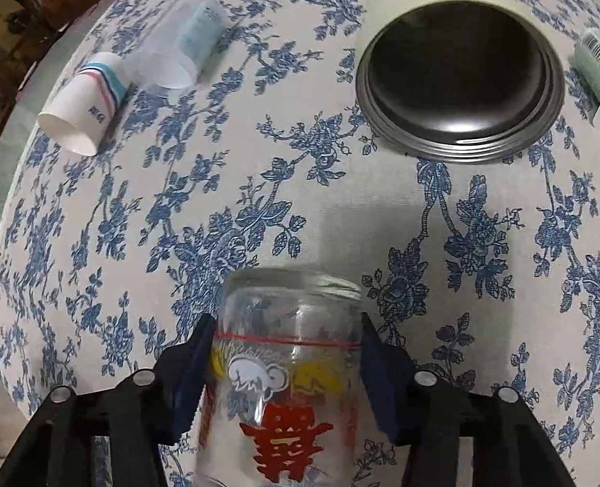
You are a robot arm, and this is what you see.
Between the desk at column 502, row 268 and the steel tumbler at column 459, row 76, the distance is 9.5 centimeters.
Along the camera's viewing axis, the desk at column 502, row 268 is 11.8 centimeters out.
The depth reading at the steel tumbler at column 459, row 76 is 11.4 centimeters.
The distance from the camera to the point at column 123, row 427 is 5.3 centimeters.
